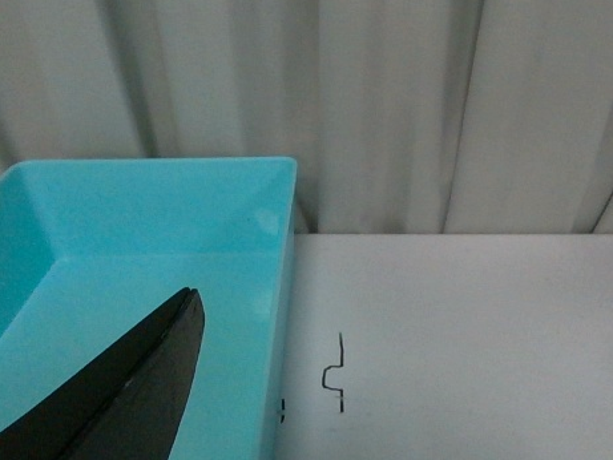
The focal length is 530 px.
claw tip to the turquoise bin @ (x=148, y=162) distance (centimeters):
39.5
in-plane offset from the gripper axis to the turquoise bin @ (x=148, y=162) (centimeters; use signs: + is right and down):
-18.7, 14.2
